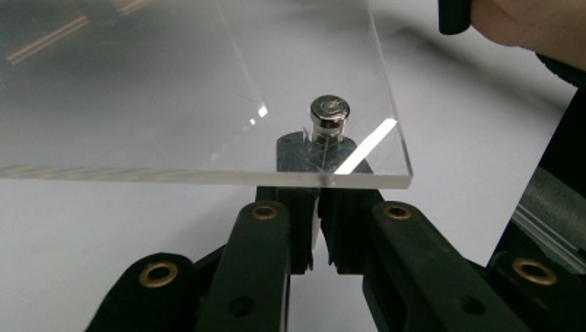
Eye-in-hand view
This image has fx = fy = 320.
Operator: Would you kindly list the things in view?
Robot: Clear sheet, shiny metal knob, black gripper, part of a hand, white surface
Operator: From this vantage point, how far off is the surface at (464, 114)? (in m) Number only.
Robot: 0.230
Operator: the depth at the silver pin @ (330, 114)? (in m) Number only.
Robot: 0.079
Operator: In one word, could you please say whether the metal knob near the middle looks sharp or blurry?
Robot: Sharp
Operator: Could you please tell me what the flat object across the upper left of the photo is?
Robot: It is a clear, see-through sheet that looks like acrylic or glass.
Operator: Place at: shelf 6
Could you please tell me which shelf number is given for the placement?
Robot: The shelf number given is 6.
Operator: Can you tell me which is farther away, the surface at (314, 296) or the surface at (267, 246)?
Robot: surface at (314, 296)
